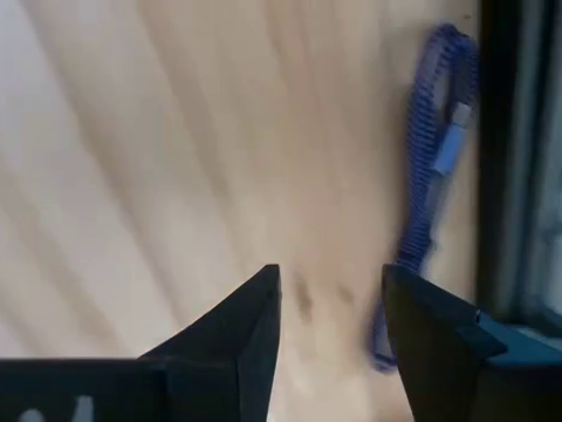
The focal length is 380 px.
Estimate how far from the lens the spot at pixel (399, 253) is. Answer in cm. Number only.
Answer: 17.3
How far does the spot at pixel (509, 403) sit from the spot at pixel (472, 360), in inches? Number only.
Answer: 0.4
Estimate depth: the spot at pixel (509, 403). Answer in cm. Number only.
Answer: 5.2
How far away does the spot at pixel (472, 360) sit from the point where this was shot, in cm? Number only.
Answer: 6.0
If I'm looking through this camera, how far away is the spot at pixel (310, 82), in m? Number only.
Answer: 0.132
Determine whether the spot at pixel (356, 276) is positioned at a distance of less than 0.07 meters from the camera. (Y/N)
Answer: N
